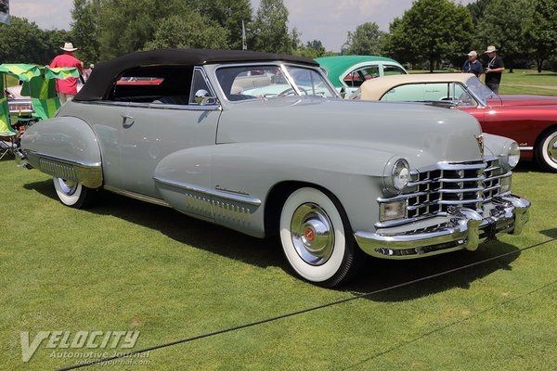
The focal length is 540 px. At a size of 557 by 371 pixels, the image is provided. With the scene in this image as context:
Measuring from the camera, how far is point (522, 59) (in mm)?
63969

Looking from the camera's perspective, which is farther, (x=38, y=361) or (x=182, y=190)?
(x=182, y=190)

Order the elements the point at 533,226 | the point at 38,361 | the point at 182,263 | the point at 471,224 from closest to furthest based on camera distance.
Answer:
the point at 38,361
the point at 471,224
the point at 182,263
the point at 533,226

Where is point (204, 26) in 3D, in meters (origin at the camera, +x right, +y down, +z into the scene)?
(-8.27, -17.84, 60.97)

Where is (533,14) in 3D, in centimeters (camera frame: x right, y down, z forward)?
(2335, -1570, 4988)

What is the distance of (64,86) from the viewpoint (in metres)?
9.57

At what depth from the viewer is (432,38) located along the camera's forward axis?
61625 millimetres

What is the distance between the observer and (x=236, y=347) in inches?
116

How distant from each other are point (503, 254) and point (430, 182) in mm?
1277

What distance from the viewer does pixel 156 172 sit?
15.4 feet

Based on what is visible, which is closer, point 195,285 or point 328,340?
point 328,340

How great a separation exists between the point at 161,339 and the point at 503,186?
279cm

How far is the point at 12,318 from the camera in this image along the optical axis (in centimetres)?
333

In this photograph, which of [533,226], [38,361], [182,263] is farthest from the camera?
[533,226]

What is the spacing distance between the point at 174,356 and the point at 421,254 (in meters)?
1.58

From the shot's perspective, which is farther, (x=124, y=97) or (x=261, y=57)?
(x=124, y=97)

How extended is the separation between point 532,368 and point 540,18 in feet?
173

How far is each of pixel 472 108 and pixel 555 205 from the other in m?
2.26

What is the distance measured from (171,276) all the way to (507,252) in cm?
266

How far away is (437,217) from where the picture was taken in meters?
3.50

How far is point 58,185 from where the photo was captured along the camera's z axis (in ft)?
20.0

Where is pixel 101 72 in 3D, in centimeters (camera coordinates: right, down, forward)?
(-181, -115, 557)

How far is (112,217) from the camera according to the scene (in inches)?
221
